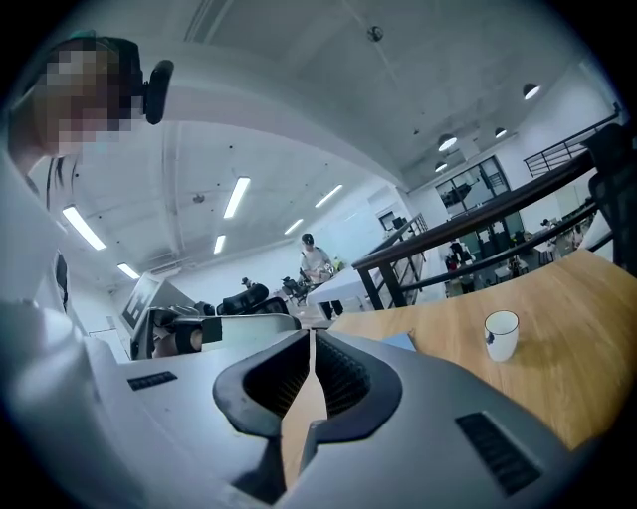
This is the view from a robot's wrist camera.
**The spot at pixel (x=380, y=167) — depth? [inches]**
95.4

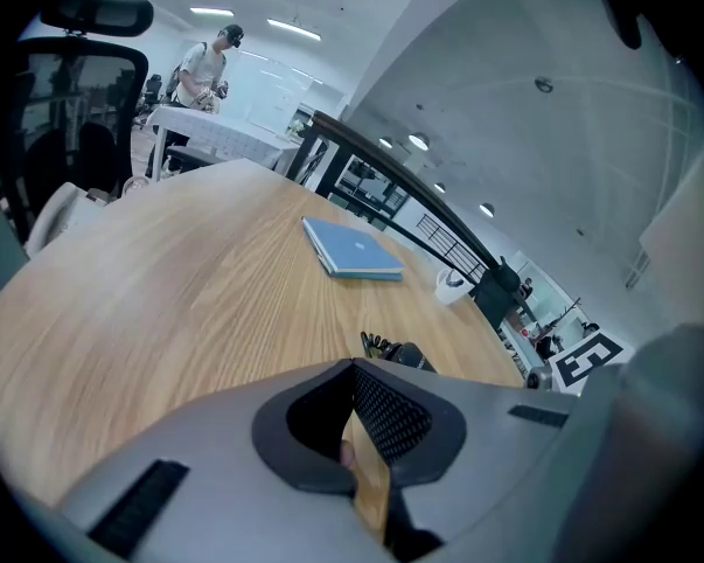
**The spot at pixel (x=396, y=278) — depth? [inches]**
15.5

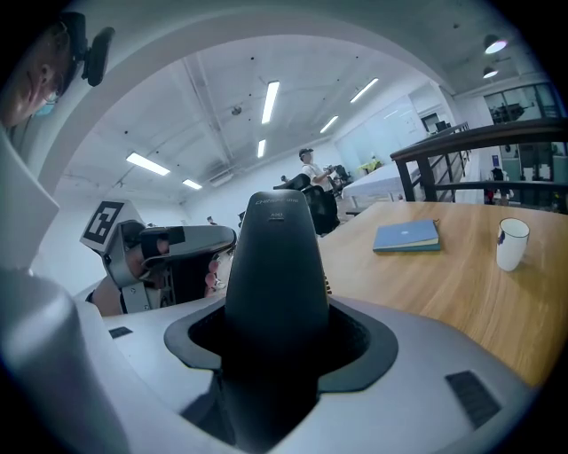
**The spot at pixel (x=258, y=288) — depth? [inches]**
3.2

